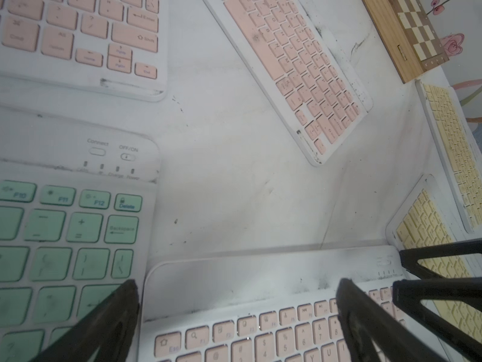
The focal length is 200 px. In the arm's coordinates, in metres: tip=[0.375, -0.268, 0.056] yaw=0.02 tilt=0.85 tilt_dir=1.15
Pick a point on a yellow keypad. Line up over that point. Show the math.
Yellow keypad: at (420, 230)
Going straight down, the gripper lands at: (210, 277)
Error right in the picture ≈ 0.272 m
Error up in the picture ≈ 0.030 m
Picture right, in the arm's axes = (cos(yaw), sin(yaw)) = (cos(0.02), sin(0.02)) = (1.000, 0.020)
Picture up, in the arm's axes = (-sin(yaw), cos(yaw)) = (-0.020, 1.000)
Move = error right · picture right + error up · picture up = 0.272 · (1.000, 0.020) + 0.030 · (-0.020, 1.000) = (0.271, 0.035) m
Target = tip + move = (0.375, -0.268) + (0.271, 0.035) = (0.646, -0.233) m
Distance to move = √(0.271² + 0.035²) = 0.273 m
Lined up already (within 0.02 m)? 0.273 ≥ 0.02, so no
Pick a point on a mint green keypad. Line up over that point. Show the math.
Mint green keypad: at (3, 259)
Going straight down, the gripper lands at: (210, 277)
Error right in the picture ≈ -0.101 m
Error up in the picture ≈ 0.014 m
Picture right, in the arm's axes = (cos(yaw), sin(yaw)) = (cos(0.02), sin(0.02)) = (1.000, 0.020)
Picture up, in the arm's axes = (-sin(yaw), cos(yaw)) = (-0.020, 1.000)
Move = error right · picture right + error up · picture up = -0.101 · (1.000, 0.020) + 0.014 · (-0.020, 1.000) = (-0.101, 0.012) m
Target = tip + move = (0.375, -0.268) + (-0.101, 0.012) = (0.274, -0.256) m
Distance to move = √((-0.101)² + 0.012²) = 0.102 m
Lined up already (within 0.02 m)? 0.102 ≥ 0.02, so no
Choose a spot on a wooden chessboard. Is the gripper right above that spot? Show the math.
Wooden chessboard: at (401, 20)
Going straight down, the gripper lands at: (210, 277)
Error right in the picture ≈ 0.275 m
Error up in the picture ≈ 0.315 m
Picture right, in the arm's axes = (cos(yaw), sin(yaw)) = (cos(0.02), sin(0.02)) = (1.000, 0.020)
Picture up, in the arm's axes = (-sin(yaw), cos(yaw)) = (-0.020, 1.000)
Move = error right · picture right + error up · picture up = 0.275 · (1.000, 0.020) + 0.315 · (-0.020, 1.000) = (0.269, 0.321) m
Target = tip + move = (0.375, -0.268) + (0.269, 0.321) = (0.644, 0.053) m
Distance to move = √(0.269² + 0.321²) = 0.419 m
Lined up (within 0.02 m)? 0.419 ≥ 0.02, so no
